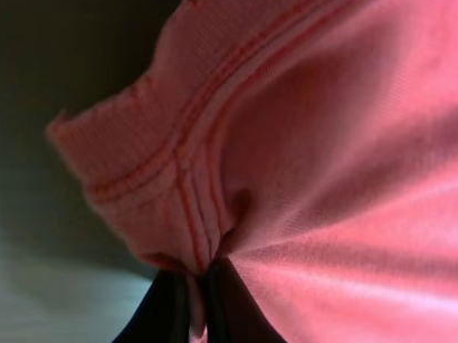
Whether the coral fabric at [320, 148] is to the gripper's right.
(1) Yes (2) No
1
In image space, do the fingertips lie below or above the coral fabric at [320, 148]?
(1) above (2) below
2
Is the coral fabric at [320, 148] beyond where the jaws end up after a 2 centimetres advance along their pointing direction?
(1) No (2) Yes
1
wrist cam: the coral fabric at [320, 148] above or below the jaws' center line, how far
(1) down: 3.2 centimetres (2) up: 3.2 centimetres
2
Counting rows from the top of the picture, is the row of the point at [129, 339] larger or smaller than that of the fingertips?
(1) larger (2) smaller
1
